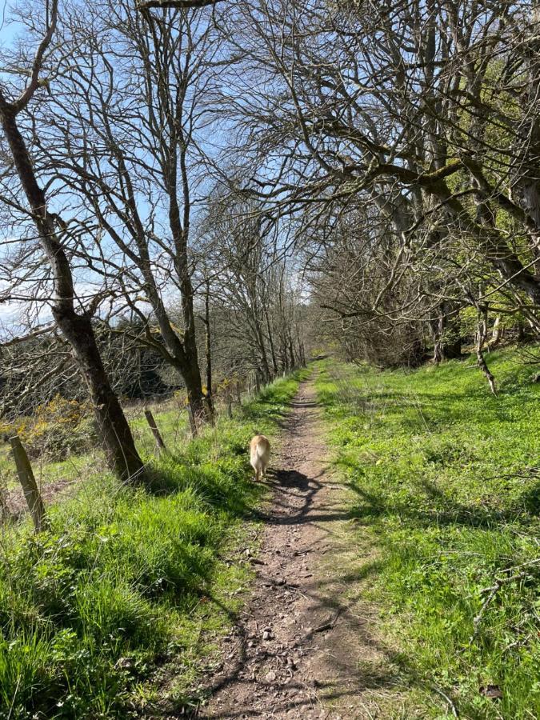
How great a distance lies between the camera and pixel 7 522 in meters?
3.63

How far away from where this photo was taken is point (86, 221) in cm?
504

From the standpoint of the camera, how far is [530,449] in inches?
214

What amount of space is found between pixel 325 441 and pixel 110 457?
200 inches

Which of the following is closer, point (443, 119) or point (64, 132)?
point (443, 119)

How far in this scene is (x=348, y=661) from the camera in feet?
9.39

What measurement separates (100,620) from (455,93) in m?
6.09

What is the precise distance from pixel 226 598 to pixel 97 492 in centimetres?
248

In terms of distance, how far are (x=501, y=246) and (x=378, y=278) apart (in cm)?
172

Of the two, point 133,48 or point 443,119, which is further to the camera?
point 133,48

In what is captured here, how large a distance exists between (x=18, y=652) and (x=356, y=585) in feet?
9.36

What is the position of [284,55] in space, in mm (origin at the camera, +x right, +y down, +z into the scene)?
(165, -3495, 4219)

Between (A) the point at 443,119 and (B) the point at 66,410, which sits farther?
(B) the point at 66,410

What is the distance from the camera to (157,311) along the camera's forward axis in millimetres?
9383

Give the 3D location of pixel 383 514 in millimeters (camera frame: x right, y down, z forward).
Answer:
(1488, 2028, 4812)

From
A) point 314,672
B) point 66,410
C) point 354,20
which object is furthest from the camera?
point 66,410

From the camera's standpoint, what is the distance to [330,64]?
371 cm

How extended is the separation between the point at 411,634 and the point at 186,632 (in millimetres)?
1903

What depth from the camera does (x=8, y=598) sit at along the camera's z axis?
2.71m

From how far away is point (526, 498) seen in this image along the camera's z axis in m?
4.20

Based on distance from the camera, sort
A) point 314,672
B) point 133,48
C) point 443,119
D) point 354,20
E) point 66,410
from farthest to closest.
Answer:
point 133,48
point 66,410
point 354,20
point 443,119
point 314,672

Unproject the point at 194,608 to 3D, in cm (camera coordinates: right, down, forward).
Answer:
(-73, 241, 356)

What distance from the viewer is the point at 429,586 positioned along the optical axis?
127 inches
